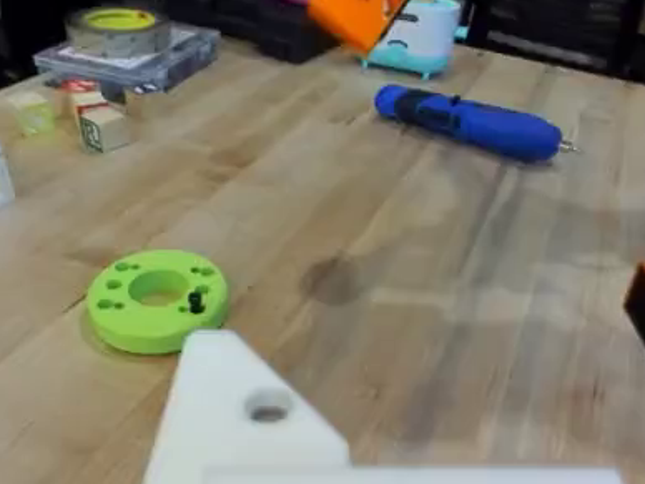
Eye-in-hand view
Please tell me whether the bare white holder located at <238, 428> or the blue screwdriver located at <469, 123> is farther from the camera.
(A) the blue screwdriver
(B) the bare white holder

(A) the blue screwdriver

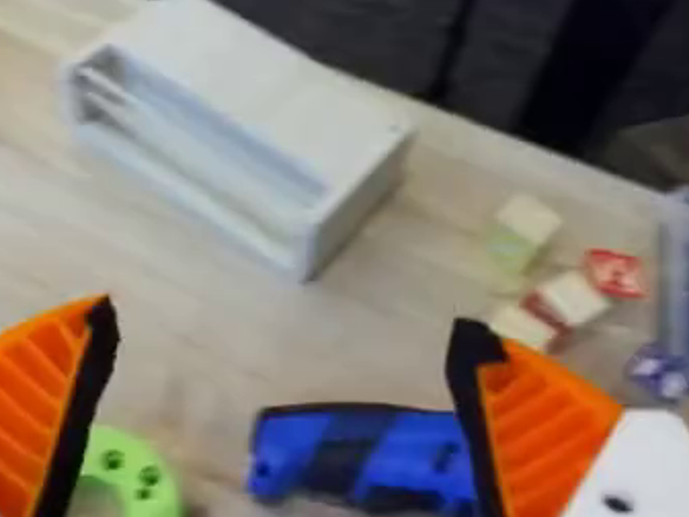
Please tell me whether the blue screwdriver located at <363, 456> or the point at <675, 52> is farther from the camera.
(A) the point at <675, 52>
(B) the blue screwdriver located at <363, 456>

(A) the point at <675, 52>

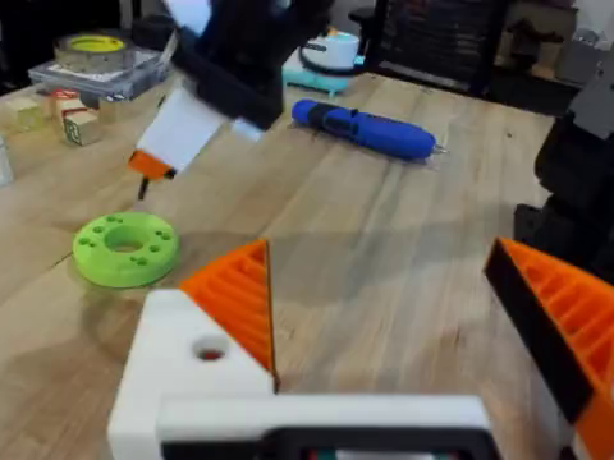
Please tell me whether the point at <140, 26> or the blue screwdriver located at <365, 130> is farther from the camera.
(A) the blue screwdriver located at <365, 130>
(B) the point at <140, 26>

(B) the point at <140, 26>

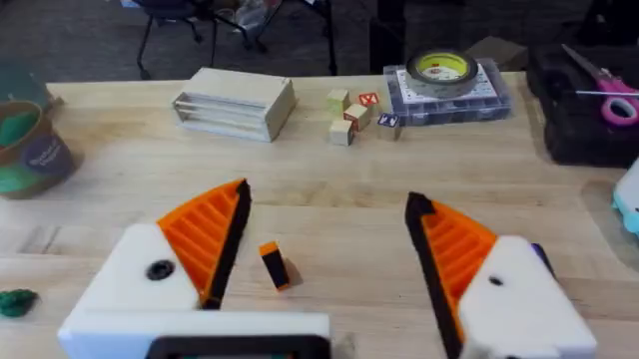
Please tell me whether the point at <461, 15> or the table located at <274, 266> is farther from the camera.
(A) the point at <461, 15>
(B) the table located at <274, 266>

(A) the point at <461, 15>

